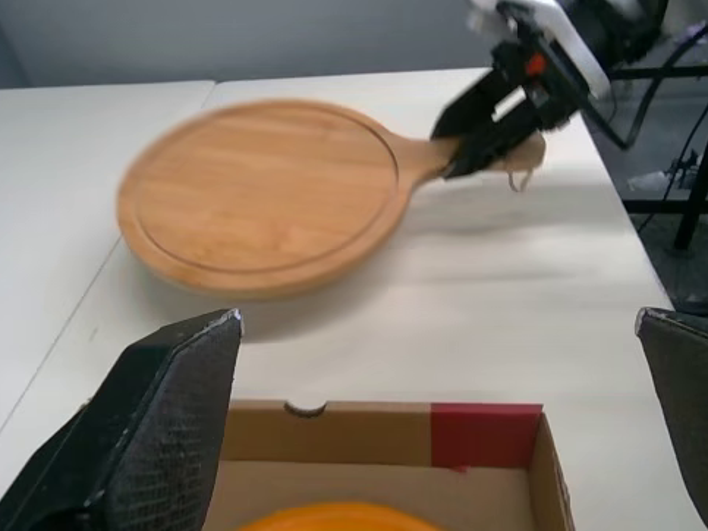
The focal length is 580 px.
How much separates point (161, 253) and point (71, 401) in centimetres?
10.1

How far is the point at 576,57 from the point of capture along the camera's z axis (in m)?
0.317

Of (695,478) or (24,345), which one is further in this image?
(24,345)

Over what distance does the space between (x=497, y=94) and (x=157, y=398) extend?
0.345 meters

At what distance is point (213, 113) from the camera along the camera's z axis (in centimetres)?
45.3

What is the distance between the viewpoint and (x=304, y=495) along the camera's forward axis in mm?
289

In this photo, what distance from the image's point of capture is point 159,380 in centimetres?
7.1

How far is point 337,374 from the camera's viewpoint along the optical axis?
0.340 meters

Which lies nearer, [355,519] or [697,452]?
[697,452]

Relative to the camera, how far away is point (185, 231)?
0.379 m

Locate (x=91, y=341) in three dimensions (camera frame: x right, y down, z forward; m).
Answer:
(-0.170, 0.049, 0.386)

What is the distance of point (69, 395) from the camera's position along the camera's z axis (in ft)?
1.160

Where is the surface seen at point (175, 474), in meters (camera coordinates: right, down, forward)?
(-0.022, 0.025, 0.072)

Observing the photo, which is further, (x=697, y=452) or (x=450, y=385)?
(x=450, y=385)

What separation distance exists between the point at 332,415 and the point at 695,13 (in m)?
0.301

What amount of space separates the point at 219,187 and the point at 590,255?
10.39 inches

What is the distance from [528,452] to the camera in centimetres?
27.3

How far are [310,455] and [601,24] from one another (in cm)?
29.2

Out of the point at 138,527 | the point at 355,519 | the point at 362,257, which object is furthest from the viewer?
the point at 362,257

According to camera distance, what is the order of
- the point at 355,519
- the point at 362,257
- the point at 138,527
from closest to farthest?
1. the point at 138,527
2. the point at 355,519
3. the point at 362,257

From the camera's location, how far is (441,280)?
39.3 cm

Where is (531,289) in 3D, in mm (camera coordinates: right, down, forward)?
(117, 16, 379)

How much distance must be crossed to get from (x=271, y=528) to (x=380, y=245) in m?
0.170
